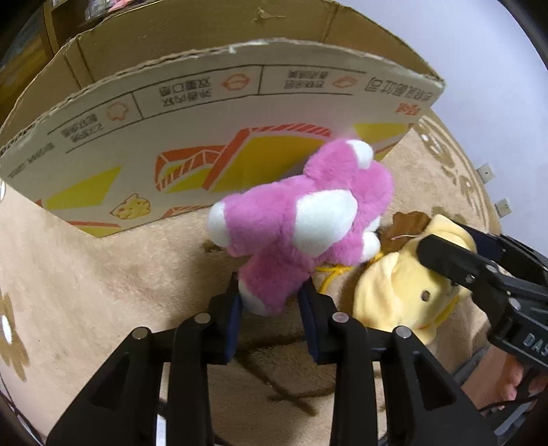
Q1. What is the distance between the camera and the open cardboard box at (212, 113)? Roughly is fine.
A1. 6 centimetres from the camera.

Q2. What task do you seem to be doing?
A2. Putting plush toys in a box

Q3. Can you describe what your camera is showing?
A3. Black gripper fingers are at a pink and white plush toy beside an open cardboard box, with a yellowish soft item to the right, all on a tan flower-print cloth.

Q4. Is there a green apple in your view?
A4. No, there isn't

